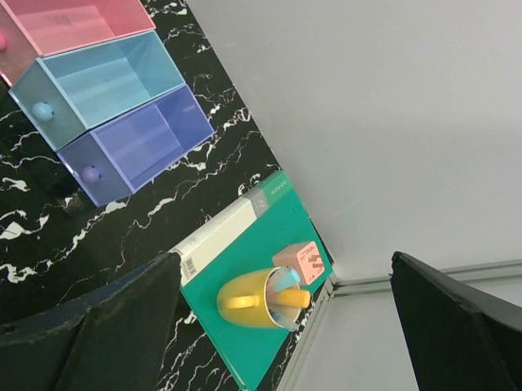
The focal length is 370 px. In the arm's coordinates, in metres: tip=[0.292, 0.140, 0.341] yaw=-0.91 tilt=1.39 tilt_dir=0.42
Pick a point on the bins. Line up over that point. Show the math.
Bins: at (104, 84)
Where the gripper would land: (6, 321)
Error right in the image ~ 0.030 m
Error up in the image ~ 0.292 m
Image right, in the arm's axes = (cos(yaw), sin(yaw)) = (cos(-0.91), sin(-0.91)) = (0.614, -0.790)
Image up, in the arm's axes = (-sin(yaw), cos(yaw)) = (0.790, 0.614)
Move = error right * image right + error up * image up = 0.030 * (0.614, -0.790) + 0.292 * (0.790, 0.614) = (0.249, 0.156) m
Target = tip + move = (0.292, 0.140) + (0.249, 0.156) = (0.541, 0.296) m
Length of the move = sqrt(0.249**2 + 0.156**2) = 0.294 m
Already lined up (within 0.02 m)? 0.294 >= 0.02, so no
